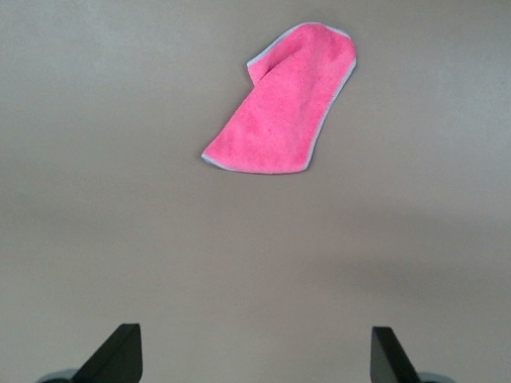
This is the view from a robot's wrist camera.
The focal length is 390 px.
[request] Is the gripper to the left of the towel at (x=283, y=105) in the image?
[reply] yes
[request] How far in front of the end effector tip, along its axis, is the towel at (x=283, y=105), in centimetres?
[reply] It's 38.8 cm.
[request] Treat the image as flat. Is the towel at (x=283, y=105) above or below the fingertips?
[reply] The towel at (x=283, y=105) appears above the fingertips in the image.
